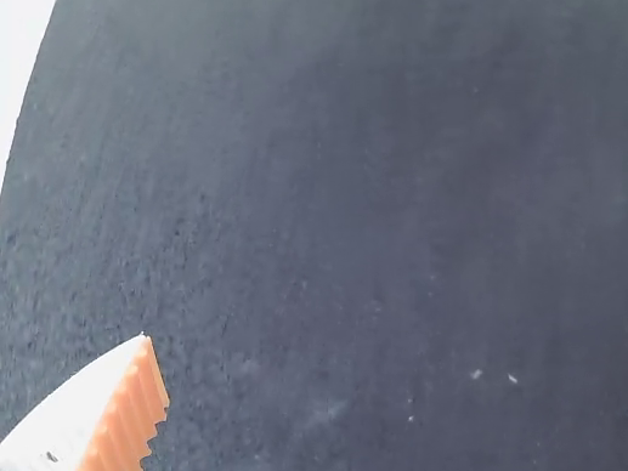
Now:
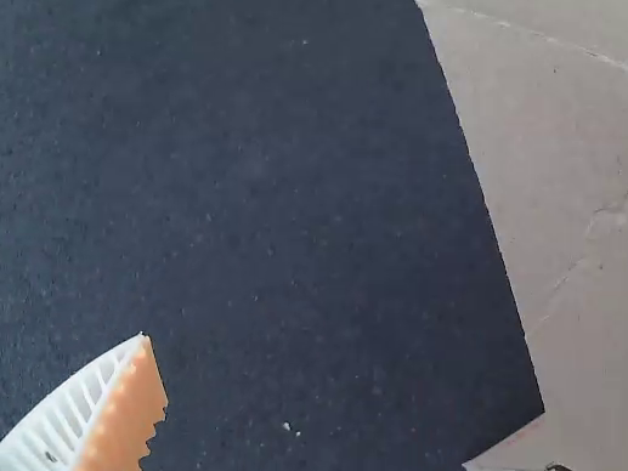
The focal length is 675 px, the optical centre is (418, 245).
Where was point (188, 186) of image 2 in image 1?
[564, 215]
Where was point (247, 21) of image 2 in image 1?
[599, 90]
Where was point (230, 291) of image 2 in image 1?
[598, 299]
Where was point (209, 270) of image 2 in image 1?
[581, 281]
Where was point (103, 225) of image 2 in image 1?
[490, 238]
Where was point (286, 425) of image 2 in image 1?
out of view
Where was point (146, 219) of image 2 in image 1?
[528, 237]
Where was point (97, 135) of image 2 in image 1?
[481, 166]
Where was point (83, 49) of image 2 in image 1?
[458, 94]
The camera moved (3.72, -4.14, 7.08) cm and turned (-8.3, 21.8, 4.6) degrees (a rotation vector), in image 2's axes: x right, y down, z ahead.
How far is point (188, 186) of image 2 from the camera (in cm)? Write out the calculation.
In image 1: (564, 215)
Lens distortion: too large to triangulate
Depth by eye ~ 26.7 cm
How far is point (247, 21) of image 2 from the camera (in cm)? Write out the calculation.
In image 1: (599, 90)
Lens distortion: too large to triangulate
Depth by eye ~ 30.7 cm
